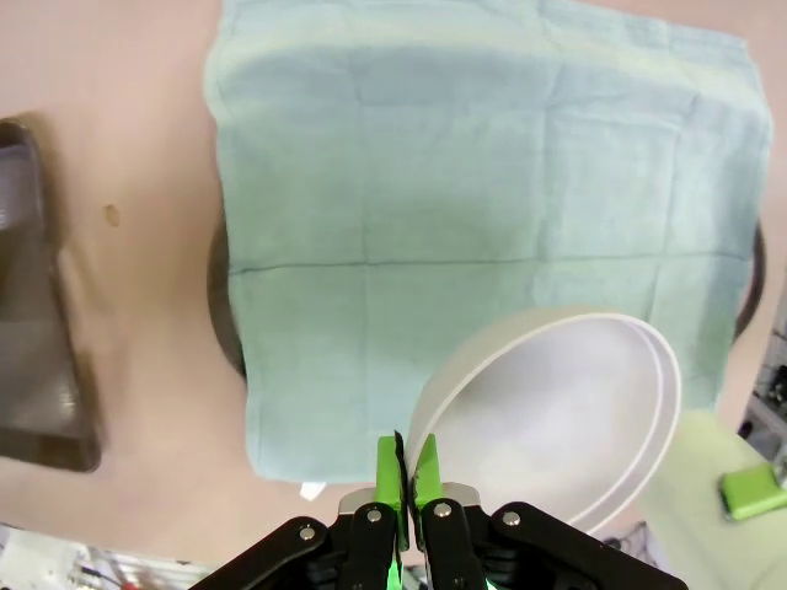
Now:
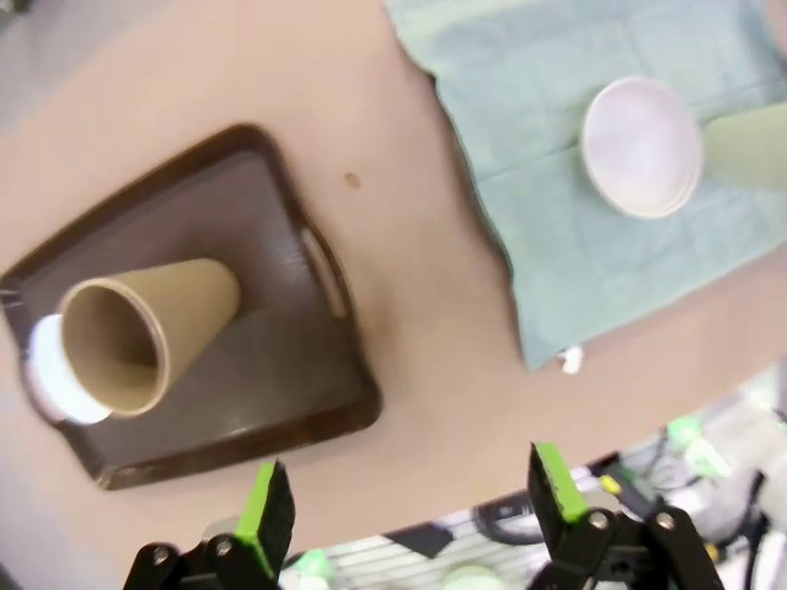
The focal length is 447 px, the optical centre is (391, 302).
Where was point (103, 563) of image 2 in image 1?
out of view
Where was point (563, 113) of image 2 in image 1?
[391, 218]
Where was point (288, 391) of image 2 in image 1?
[29, 403]
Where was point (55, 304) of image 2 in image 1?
out of view
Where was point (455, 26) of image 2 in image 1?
[278, 57]
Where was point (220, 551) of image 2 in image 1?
on the gripper
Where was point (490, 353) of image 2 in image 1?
[223, 448]
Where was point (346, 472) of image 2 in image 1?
[77, 492]
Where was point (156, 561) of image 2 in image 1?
on the gripper
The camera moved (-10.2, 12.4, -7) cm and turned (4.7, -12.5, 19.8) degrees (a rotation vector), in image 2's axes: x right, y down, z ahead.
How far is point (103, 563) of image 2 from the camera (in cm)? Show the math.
Same point in image 1: out of view, so can't triangulate
Depth ≈ 50.8 cm
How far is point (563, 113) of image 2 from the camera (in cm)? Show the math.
Same point in image 1: (391, 218)
Lens distortion: too large to triangulate
Depth ≈ 33.7 cm
